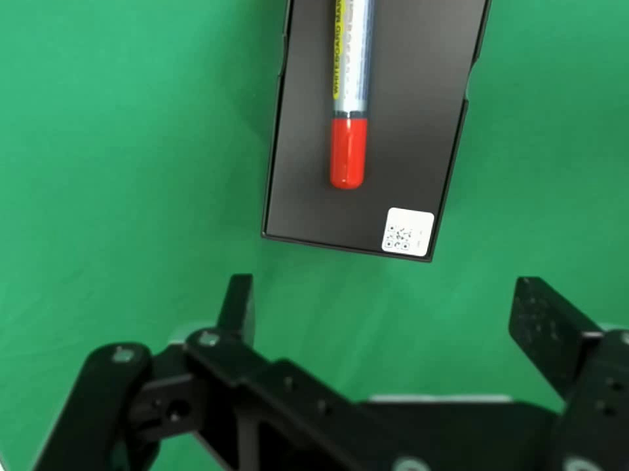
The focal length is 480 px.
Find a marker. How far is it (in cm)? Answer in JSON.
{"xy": [344, 149], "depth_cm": 24.5}
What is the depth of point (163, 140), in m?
0.35
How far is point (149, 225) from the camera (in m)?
0.36
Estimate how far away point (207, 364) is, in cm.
10.6
